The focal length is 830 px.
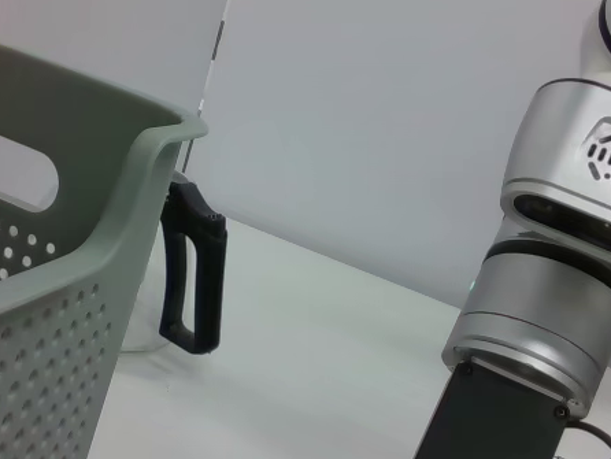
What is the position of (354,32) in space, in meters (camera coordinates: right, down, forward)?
(0.050, -0.205, 0.888)

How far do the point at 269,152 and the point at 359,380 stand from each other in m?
0.374

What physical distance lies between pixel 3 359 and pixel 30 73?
0.159 m

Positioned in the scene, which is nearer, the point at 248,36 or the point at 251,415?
the point at 251,415

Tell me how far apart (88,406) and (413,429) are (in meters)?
0.324

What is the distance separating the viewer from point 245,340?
0.630 meters

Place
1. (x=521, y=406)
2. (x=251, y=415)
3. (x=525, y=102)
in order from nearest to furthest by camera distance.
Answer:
(x=521, y=406)
(x=251, y=415)
(x=525, y=102)

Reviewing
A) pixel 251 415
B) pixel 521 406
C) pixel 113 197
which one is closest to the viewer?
pixel 113 197

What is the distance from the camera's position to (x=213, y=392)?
53.2 cm

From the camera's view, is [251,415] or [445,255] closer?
[251,415]

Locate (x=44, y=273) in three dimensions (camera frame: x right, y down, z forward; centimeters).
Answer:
(-7.1, 1.2, 22.2)

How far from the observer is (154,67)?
81.5 cm

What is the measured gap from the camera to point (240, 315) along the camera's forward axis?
67.5 cm

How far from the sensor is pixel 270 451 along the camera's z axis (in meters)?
0.485

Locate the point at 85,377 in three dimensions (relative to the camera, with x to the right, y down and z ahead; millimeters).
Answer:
(-76, 51, 284)

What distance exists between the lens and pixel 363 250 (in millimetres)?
926

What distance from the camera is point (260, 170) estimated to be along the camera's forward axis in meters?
0.939

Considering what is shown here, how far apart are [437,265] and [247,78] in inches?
11.41

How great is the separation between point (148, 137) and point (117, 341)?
0.087 metres

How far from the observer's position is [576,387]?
0.304m

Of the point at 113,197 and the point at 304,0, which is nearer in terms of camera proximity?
the point at 113,197

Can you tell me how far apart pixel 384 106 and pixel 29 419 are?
0.691 meters

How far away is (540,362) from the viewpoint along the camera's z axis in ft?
1.000
